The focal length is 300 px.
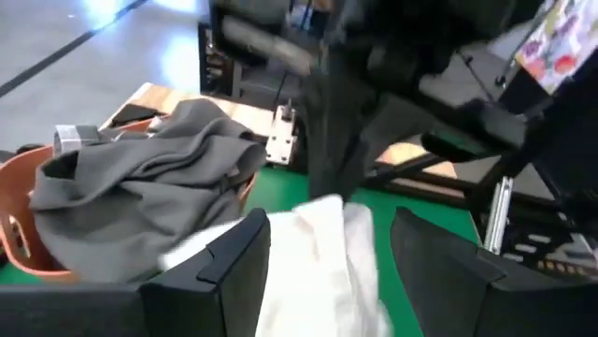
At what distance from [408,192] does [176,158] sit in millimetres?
448

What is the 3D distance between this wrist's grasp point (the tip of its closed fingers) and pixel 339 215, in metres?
0.047

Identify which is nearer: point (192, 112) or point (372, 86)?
point (372, 86)

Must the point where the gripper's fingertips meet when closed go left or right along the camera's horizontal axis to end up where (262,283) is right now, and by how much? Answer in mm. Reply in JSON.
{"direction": "left", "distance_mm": 22}

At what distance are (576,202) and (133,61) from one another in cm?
260.7

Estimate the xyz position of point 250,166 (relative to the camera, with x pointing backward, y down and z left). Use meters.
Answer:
(-0.419, -0.007, 0.071)

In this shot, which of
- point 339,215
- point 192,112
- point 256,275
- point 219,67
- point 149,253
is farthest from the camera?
point 219,67

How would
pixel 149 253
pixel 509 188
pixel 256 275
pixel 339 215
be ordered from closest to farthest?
pixel 256 275 → pixel 339 215 → pixel 149 253 → pixel 509 188

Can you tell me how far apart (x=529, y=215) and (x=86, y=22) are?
320.8cm

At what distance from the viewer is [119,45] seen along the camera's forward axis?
2.349m

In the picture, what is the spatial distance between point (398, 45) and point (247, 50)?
85 mm

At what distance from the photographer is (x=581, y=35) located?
209.2 centimetres

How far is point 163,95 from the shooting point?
695 mm

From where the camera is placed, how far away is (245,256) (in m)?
0.072

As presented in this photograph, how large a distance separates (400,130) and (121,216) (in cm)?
31.7

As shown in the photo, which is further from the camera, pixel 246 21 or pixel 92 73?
pixel 92 73

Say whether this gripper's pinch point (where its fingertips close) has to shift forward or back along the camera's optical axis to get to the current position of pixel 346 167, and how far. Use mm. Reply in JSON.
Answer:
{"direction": "forward", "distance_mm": 53}

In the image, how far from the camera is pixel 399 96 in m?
0.157

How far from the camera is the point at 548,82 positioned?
2.302 meters

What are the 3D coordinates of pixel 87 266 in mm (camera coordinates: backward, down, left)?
(-289, 91, 207)

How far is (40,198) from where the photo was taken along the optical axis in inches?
12.56

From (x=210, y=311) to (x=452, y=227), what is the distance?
619mm

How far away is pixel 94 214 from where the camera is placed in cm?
33.1

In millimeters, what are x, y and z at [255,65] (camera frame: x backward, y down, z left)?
(-191, -67, 29)

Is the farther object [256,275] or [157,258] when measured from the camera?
[157,258]

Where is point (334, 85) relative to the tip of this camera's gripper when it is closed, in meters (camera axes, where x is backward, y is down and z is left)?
(-0.045, -0.063, -0.006)

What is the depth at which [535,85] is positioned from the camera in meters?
2.474
